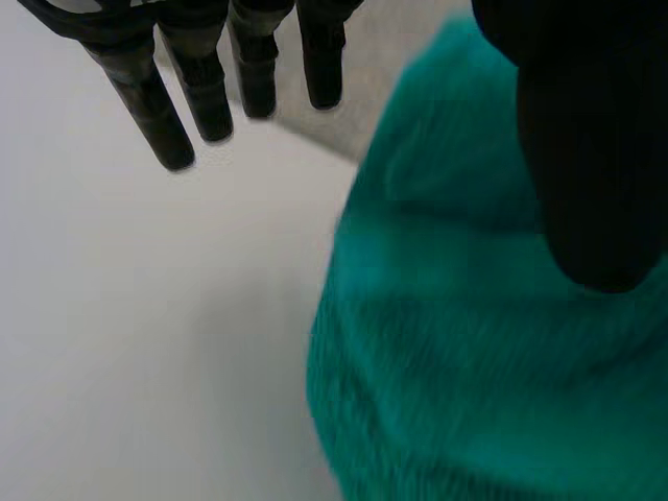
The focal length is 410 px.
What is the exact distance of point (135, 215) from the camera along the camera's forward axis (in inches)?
14.82

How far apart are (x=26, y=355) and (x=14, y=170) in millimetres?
174

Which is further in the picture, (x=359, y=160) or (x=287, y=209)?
(x=359, y=160)

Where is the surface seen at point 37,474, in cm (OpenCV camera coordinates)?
(-18.0, 13.3, 24.6)

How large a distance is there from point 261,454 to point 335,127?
414 millimetres

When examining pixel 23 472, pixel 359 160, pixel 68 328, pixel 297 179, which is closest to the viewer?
pixel 23 472

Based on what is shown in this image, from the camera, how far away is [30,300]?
0.991 ft

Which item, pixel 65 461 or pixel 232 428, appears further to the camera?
pixel 232 428

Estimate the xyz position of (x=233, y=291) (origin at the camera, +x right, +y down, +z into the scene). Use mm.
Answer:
(-92, 34, 370)

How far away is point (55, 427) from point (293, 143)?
0.396 meters

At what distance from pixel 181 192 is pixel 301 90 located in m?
0.223

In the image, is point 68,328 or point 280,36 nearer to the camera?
point 68,328

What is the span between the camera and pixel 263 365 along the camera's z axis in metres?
0.341

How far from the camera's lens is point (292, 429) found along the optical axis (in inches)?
12.60

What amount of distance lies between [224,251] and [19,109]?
243 mm

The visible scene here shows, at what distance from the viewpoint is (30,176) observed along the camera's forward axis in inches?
14.08

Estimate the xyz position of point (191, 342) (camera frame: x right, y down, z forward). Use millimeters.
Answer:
(-116, 72, 329)

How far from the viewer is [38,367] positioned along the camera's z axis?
0.279 m

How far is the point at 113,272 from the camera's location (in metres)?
0.338

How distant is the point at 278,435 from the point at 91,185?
0.919 feet

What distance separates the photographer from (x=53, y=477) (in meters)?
0.249

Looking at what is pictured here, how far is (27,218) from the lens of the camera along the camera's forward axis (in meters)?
0.336

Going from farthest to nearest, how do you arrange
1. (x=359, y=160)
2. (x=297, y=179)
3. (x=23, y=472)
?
(x=359, y=160) > (x=297, y=179) > (x=23, y=472)
